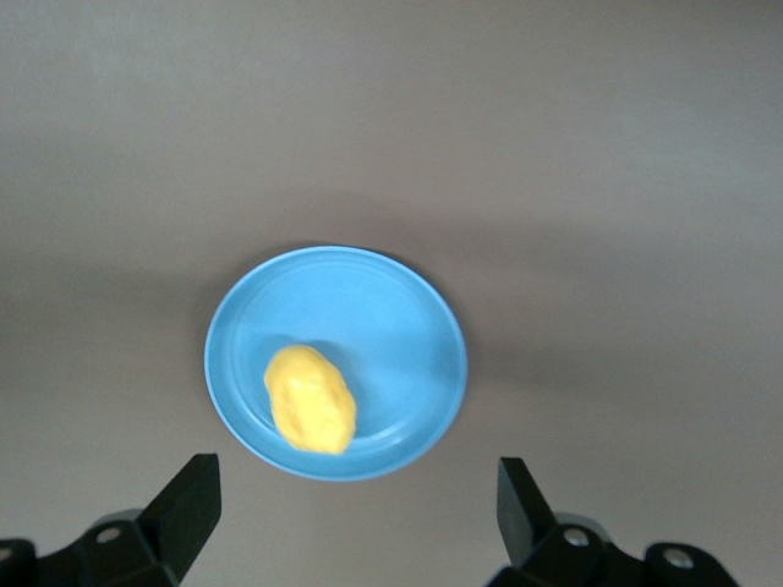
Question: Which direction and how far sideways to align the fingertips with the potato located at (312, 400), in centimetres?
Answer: 4.5 to the left

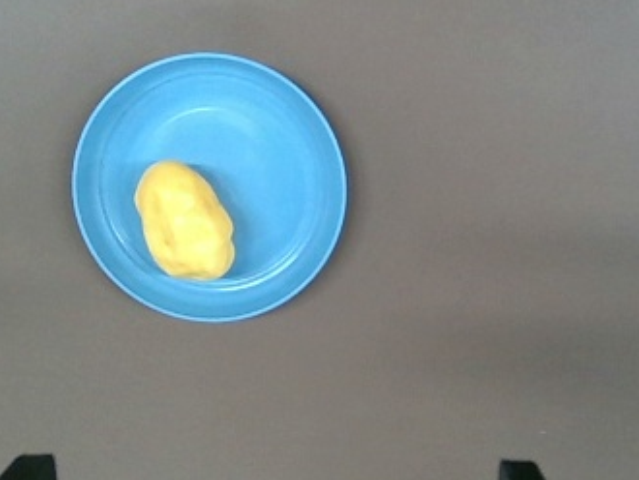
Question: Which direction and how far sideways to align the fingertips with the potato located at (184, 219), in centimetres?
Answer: 8.8 to the left

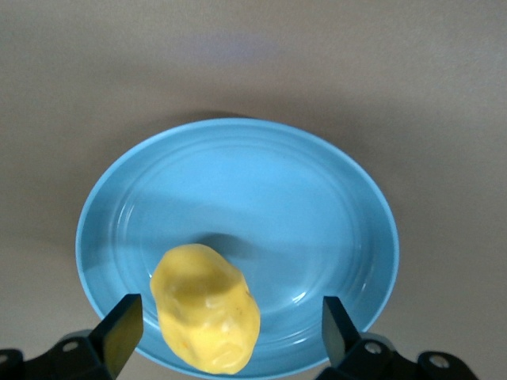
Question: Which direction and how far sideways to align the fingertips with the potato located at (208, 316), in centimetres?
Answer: 1.4 to the left

